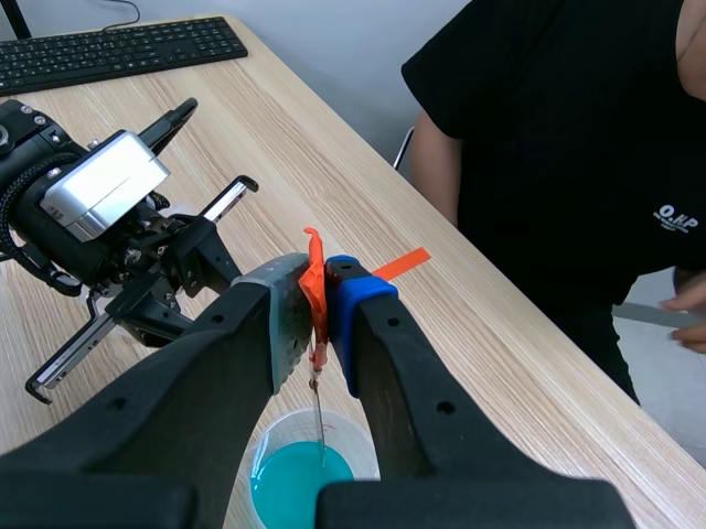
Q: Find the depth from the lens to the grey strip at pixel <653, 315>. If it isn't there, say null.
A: 53.4 in
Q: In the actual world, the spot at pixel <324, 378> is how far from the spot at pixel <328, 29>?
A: 27.6 in
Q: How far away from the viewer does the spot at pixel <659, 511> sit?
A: 15.5 in
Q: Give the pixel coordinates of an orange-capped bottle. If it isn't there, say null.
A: null
